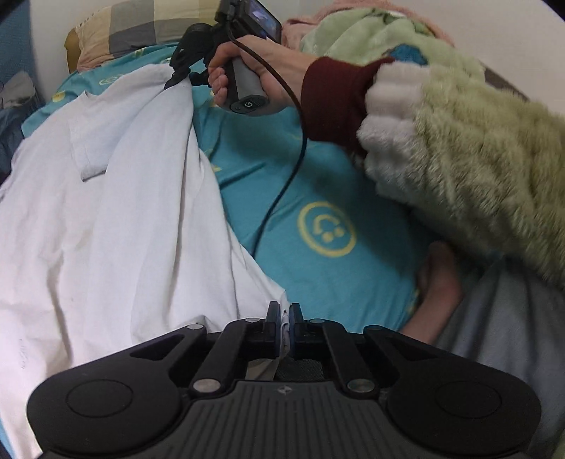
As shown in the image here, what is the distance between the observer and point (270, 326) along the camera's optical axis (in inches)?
4.18

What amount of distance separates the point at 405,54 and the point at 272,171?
0.790ft

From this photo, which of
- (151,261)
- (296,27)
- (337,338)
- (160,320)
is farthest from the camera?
(296,27)

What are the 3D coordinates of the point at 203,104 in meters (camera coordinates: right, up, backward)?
(-0.143, 0.249, -0.399)

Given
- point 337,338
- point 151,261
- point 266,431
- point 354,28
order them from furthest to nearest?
point 354,28, point 151,261, point 337,338, point 266,431

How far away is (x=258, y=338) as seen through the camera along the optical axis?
97 millimetres

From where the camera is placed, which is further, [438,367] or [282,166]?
[282,166]

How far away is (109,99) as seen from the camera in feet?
1.126

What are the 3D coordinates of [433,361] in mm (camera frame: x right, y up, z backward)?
(45, -35, -65)

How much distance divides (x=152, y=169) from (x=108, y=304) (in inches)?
6.08

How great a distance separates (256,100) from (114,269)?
20.8 centimetres

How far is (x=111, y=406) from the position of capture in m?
0.044

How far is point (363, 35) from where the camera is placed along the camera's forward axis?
28.6cm

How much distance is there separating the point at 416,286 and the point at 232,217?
0.686ft

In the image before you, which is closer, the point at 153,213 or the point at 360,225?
the point at 153,213

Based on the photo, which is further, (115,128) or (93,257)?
(115,128)

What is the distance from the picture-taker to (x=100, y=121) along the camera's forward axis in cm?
30.3

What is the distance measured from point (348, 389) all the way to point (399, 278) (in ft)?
0.749

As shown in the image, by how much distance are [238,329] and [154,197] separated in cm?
19.5

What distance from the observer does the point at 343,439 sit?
0.042m

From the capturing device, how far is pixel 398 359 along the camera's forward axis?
0.070 m

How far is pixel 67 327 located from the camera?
15.7cm

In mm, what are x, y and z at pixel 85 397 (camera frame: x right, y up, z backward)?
(-51, -38, -44)
